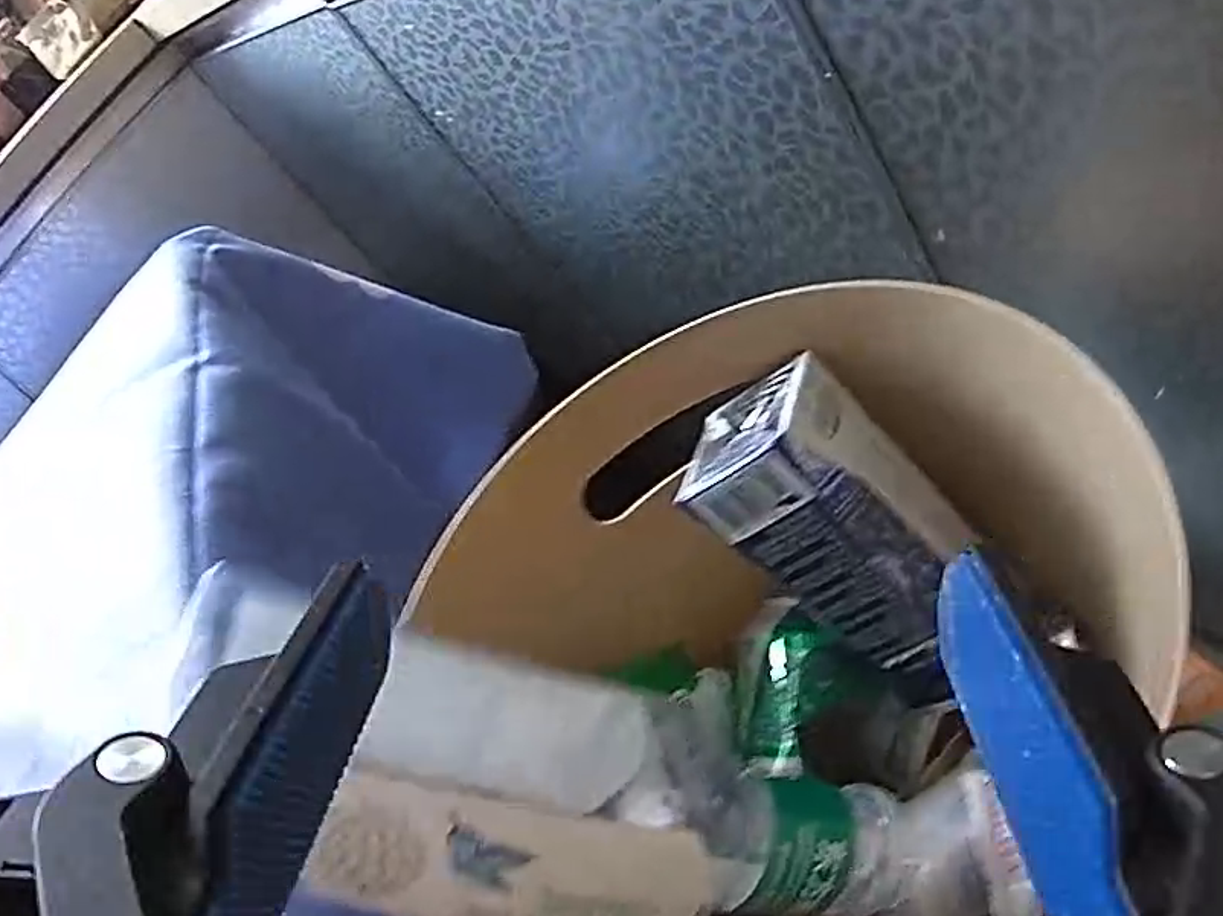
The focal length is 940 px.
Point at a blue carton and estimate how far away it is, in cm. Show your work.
Pixel: (805, 497)
Endpoints: (792, 598), (908, 458)
Apparent size = sqrt((908 - 792)^2 + (598 - 458)^2) = 182 px
True size ≈ 4.9 cm
Distance from the camera = focal length * true size / apparent size = 940 * 4.9 / 182 = 25.3 cm
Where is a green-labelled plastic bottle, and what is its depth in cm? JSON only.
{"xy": [789, 835], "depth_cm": 20.4}
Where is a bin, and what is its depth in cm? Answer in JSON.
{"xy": [1110, 422], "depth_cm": 18.1}
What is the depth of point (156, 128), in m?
0.861
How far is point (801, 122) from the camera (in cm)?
43.7
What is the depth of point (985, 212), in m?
0.409
